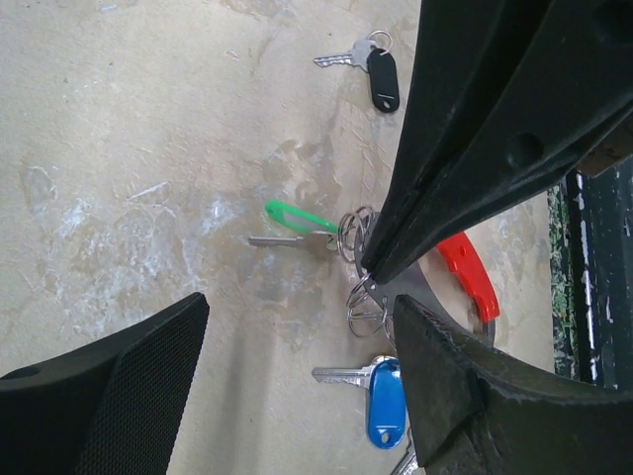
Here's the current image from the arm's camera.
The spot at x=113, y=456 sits 3.1in from the camera.
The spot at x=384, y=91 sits 10.5in from the camera.
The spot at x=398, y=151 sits 4.6in from the camera.
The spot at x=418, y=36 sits 3.7in from the camera.
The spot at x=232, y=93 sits 9.3in from the camera.
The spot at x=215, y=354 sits 7.9in from the camera.
